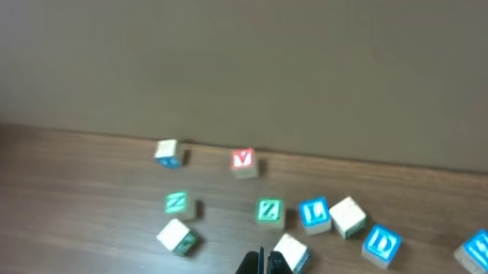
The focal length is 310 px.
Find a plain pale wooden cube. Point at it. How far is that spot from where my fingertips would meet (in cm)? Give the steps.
Where the fingertips would meet: at (264, 265), depth ≈ 9.5 cm
Plain pale wooden cube: at (291, 251), depth ≈ 33.5 cm
Forward = object depth - fingertip depth = 33.5 - 9.5 = 24.0 cm
Right of the fingertips ≈ 3.0 cm
Down from the fingertips ≈ 7.3 cm
Total distance = sqrt(forward^2 + right^2 + down^2) = sqrt(24.0^2 + 3.0^2 + 7.3^2) = 25.3 cm
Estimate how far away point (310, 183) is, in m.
0.411
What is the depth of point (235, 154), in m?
0.427
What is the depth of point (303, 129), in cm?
39.5
